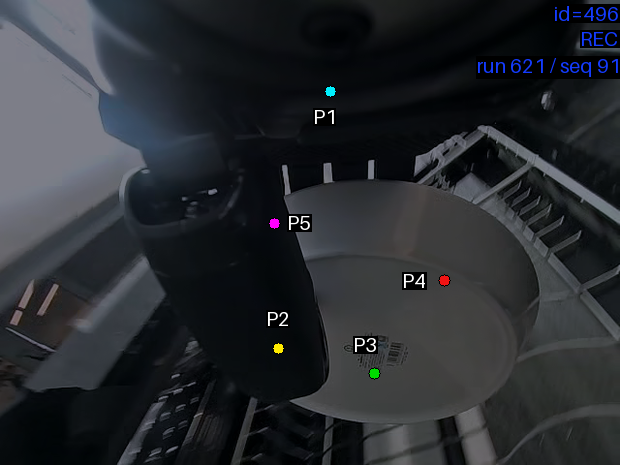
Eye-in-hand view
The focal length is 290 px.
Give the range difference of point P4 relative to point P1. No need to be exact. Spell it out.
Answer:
five centimetres
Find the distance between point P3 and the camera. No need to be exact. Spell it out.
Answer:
fourteen centimetres
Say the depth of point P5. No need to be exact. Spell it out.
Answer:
six centimetres
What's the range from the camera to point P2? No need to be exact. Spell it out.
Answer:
eight centimetres
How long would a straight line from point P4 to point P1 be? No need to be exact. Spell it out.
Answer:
seven centimetres
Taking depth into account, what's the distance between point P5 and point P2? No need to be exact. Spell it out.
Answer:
three centimetres
